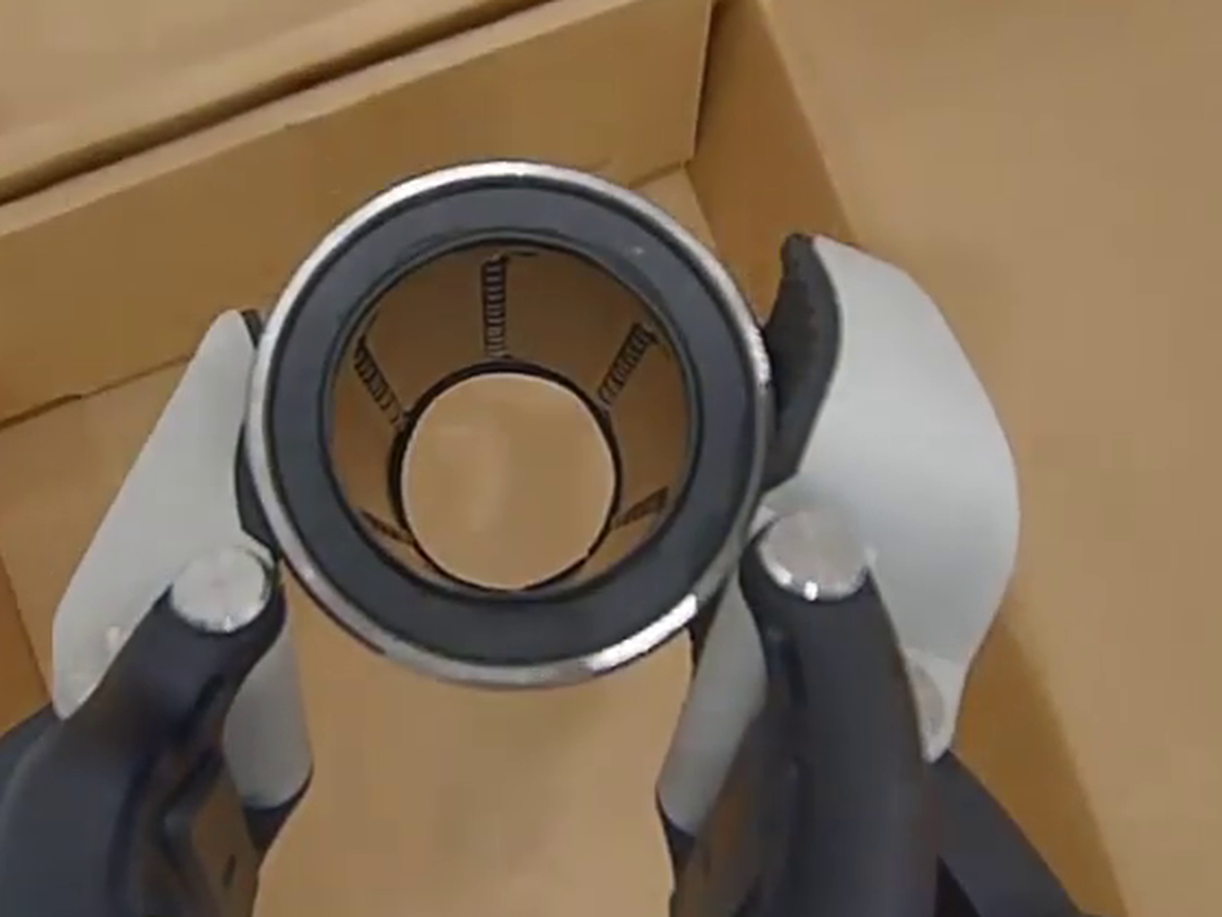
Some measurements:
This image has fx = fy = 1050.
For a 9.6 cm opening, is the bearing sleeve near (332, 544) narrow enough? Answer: Yep
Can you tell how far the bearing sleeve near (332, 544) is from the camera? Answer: It's roughly 9.5 cm from the lens.
